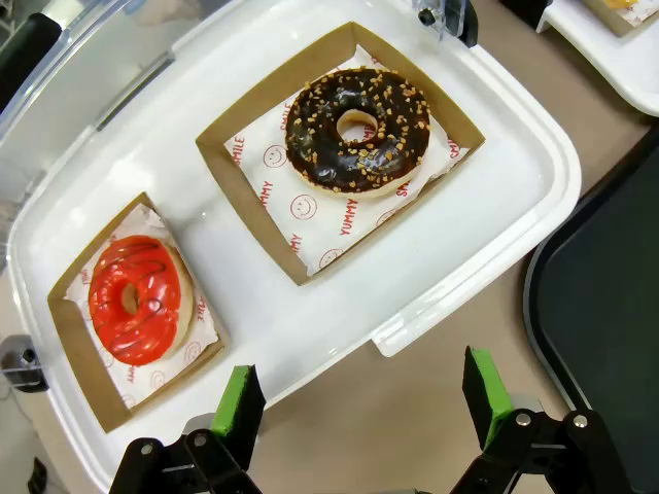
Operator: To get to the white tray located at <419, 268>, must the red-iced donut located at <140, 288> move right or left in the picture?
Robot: right
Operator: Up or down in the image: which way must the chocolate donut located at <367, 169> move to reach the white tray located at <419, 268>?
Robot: down
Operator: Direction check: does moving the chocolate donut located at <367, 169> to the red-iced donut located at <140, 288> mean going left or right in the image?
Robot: left
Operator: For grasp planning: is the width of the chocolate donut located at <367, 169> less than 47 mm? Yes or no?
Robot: no
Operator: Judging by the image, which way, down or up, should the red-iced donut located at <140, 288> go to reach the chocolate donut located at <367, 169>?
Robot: up
